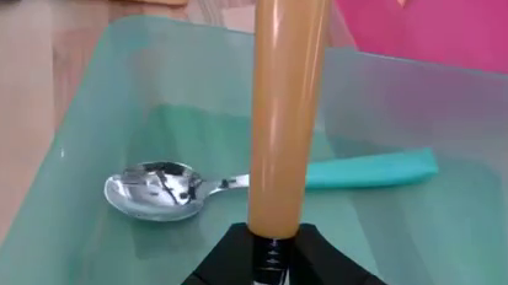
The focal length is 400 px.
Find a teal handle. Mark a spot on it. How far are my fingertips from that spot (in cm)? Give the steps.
Where the fingertips would meet: at (270, 242), depth: about 10.9 cm
Teal handle: at (402, 167), depth: about 23.6 cm
Forward = object depth - fingertip depth = 23.6 - 10.9 = 12.7 cm
Right of the fingertips: about 9.1 cm
Down from the fingertips: about -2.3 cm
Total distance = sqrt(forward^2 + right^2 + down^2) = sqrt(12.7^2 + 9.1^2 + (-2.3)^2) = 15.8 cm
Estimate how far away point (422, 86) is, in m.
0.28
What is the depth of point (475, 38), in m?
0.30
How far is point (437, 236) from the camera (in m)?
0.23
